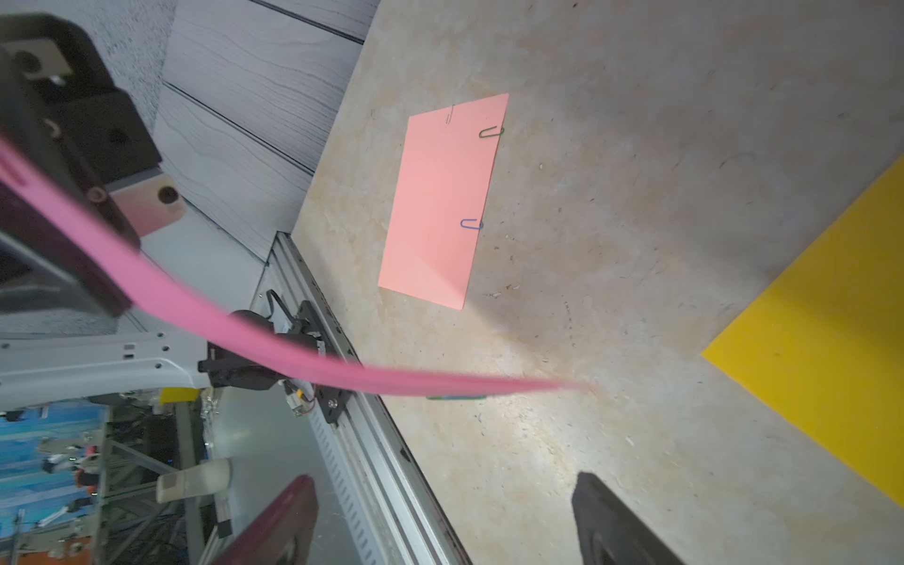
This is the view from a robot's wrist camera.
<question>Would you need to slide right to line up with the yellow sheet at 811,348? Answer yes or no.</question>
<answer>Yes</answer>
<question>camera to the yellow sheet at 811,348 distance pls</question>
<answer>6.5 inches</answer>
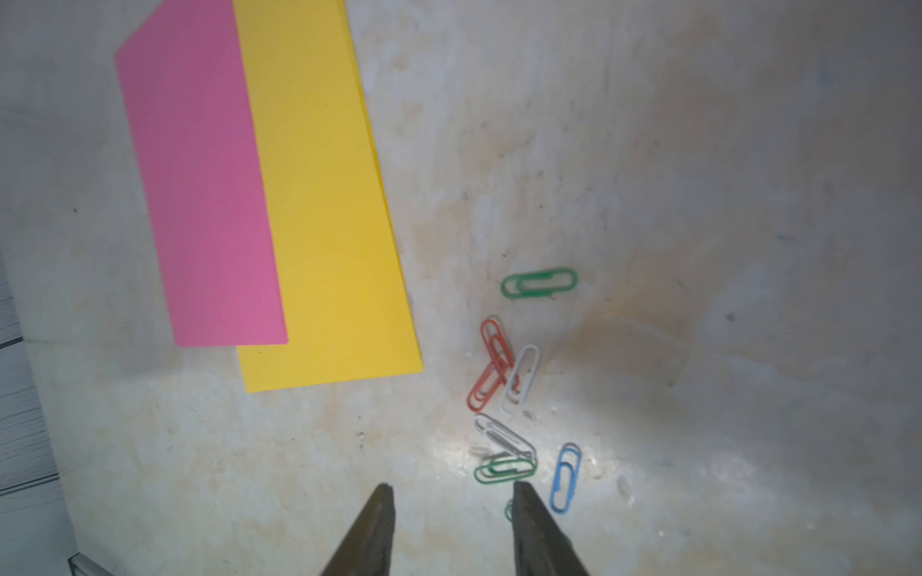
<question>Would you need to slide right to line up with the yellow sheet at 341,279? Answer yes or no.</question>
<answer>No</answer>
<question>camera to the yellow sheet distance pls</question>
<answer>6.4 inches</answer>
